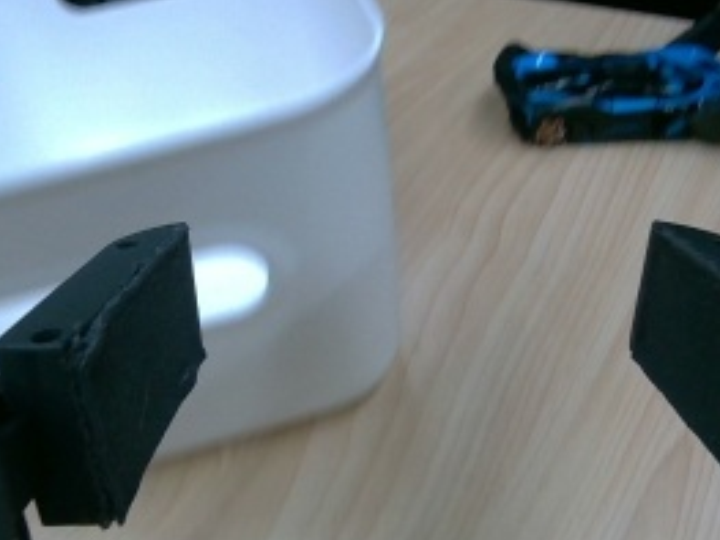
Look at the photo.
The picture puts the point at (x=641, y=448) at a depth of 21 centimetres.
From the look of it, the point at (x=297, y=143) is 15 centimetres from the camera.
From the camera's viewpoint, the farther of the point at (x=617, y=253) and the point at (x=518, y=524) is the point at (x=617, y=253).
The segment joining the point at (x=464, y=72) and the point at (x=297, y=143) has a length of 29 centimetres.
